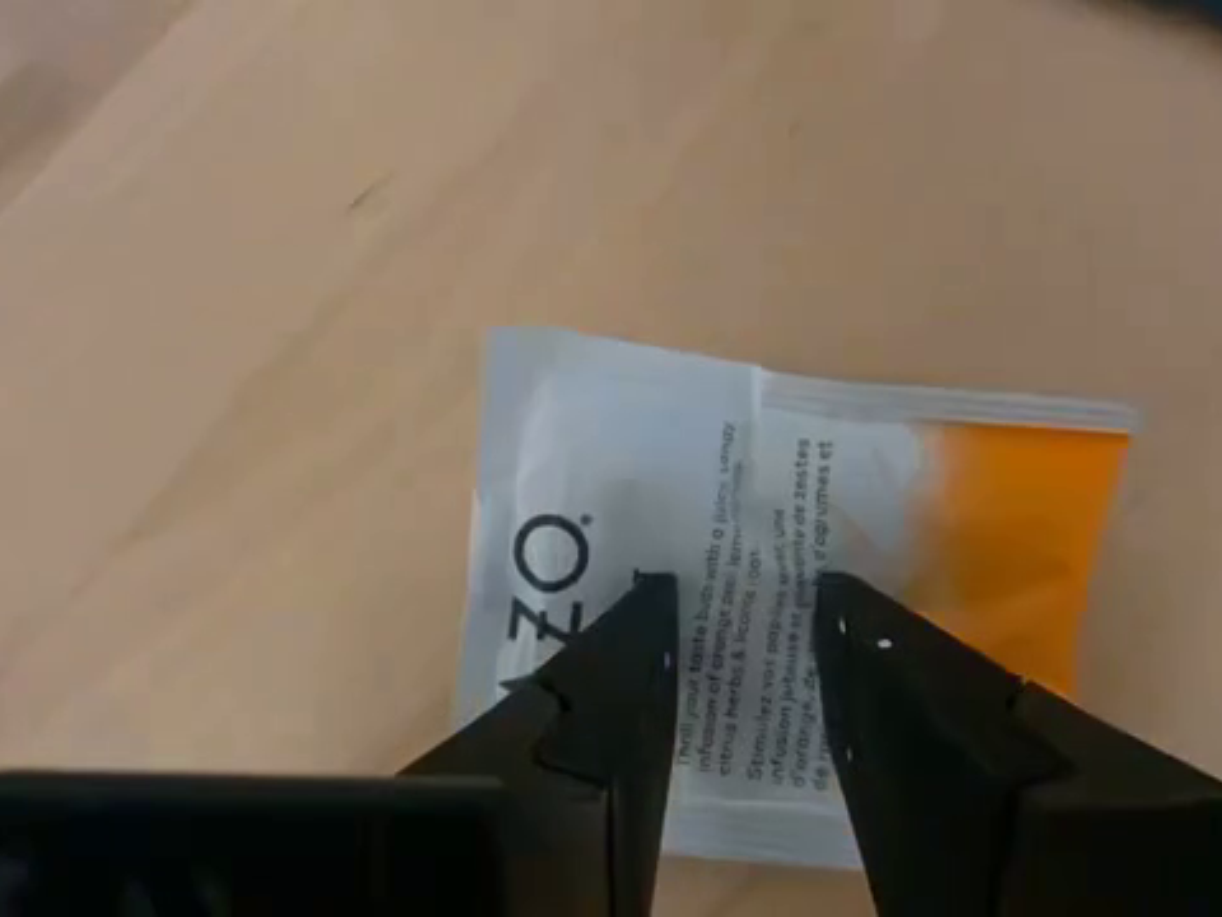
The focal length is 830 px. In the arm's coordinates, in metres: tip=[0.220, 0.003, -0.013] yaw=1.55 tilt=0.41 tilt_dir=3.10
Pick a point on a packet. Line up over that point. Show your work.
Packet: pixel (586, 485)
Going straight down, the gripper lands at: (722, 610)
Offset right in the image ≈ -0.017 m
Offset up in the image ≈ 0.016 m
Image right, in the arm's axes = (cos(yaw), sin(yaw)) = (cos(1.55), sin(1.55)) = (0.021, 1.000)
Image up, in the arm's axes = (-sin(yaw), cos(yaw)) = (-1.000, 0.021)
Move = offset right * image right + offset up * image up = -0.017 * (0.021, 1.000) + 0.016 * (-1.000, 0.021) = (-0.016, -0.017) m
New position = tip + move = (0.220, 0.003) + (-0.016, -0.017) = (0.204, -0.014) m
Distance to move = sqrt((-0.016)^2 + (-0.017)^2) = 0.023 m
Lined up already (within 0.02 m)? 0.023 >= 0.02, so no
